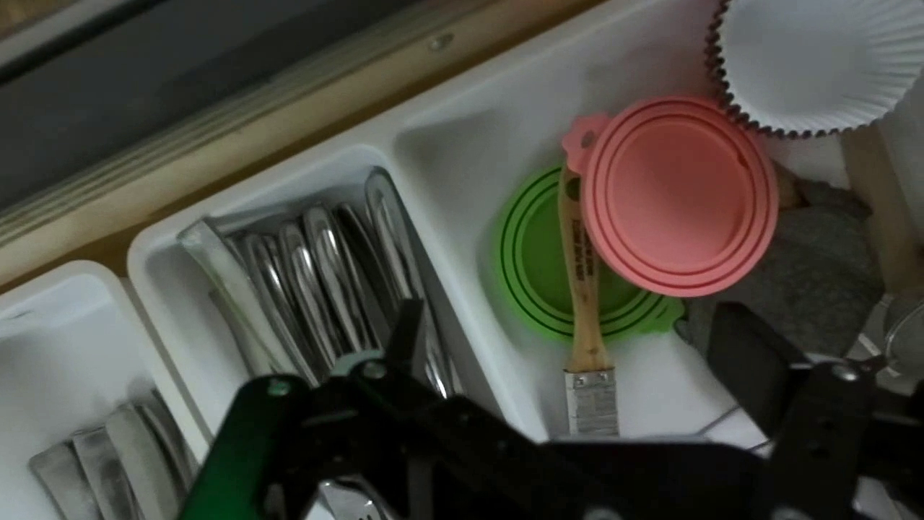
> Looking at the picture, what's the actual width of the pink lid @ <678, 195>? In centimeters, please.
8.7 cm
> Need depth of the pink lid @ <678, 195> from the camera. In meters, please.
0.234 m
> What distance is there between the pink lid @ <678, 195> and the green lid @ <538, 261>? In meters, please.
0.069 m
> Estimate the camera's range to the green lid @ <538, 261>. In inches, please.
10.1 in
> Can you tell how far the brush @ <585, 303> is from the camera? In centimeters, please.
25.0 cm
